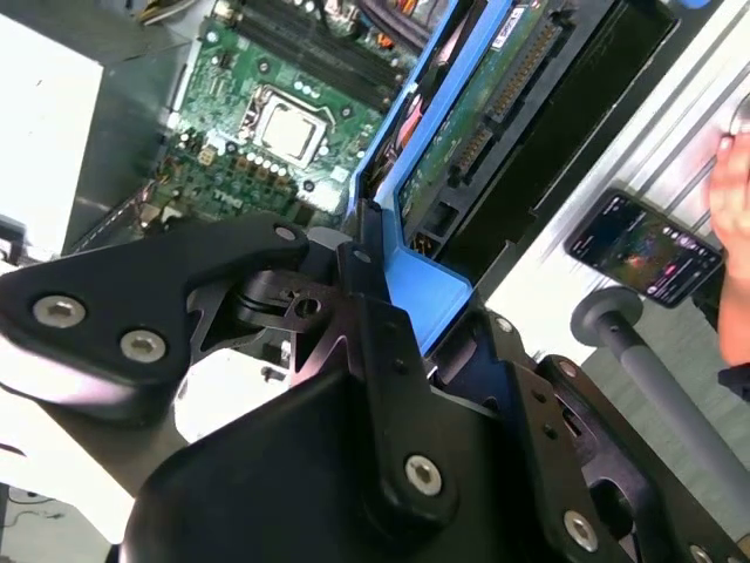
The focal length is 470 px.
Operator: Tell me how wide the phone is.
Robot: about 7.9 cm
Operator: Can you estimate how far the phone at (628, 241) is from the green circuit strip at (459, 126)?
Robot: about 40.8 cm
Operator: How far from the camera would you say the green circuit strip at (459, 126) is?
Robot: about 13.1 cm
